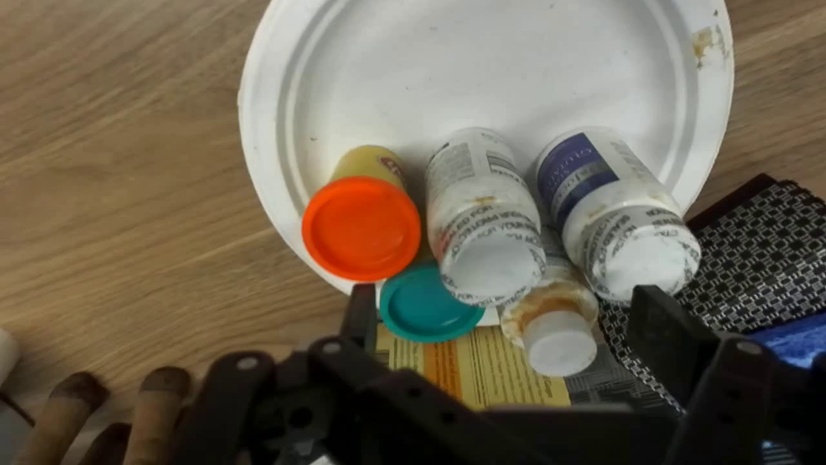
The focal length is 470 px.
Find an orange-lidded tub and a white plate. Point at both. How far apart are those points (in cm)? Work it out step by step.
Orange-lidded tub: pixel (361, 226), depth ≈ 19.5 cm
White plate: pixel (491, 70), depth ≈ 21.5 cm
Offset in the image plane ≈ 9.1 cm
Depth offset = 21.5 − 19.5 = 2.0 cm
Distance = √(offset in the image plane² + depth offset²) = √(9.1² + 2.0²) = 9.3 cm
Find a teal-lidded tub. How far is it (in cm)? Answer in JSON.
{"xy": [429, 306], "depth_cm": 22.5}
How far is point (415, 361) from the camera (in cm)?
27.5
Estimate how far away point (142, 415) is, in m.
0.306
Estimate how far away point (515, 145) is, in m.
0.236
